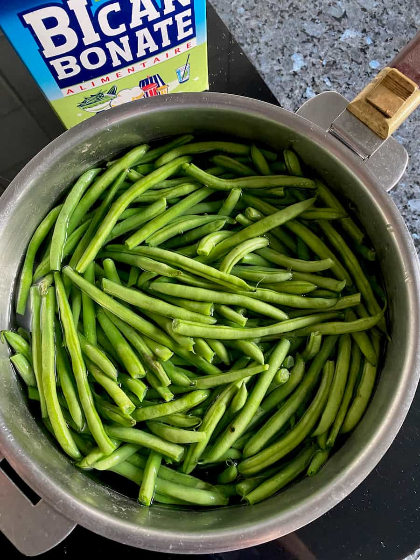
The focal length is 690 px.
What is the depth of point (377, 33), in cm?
52.9
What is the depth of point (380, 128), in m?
0.40
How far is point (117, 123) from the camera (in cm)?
41.4
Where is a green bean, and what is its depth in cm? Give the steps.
Pixel: (80, 367)
Edges: (55, 272), (104, 451)
Size in the image = √((104 - 55)² + (451 - 272)²) = 186 px
Actual size ≈ 11.0 cm
Depth = focal length · actual size / size in the image = 690 · 11.0 / 186 = 40.8 cm
